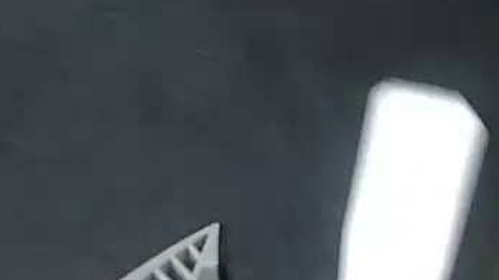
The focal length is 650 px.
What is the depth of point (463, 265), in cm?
16.8
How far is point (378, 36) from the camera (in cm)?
17.0
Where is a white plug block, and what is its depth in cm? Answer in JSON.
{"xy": [423, 135], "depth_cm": 16.9}
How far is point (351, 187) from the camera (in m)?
0.174
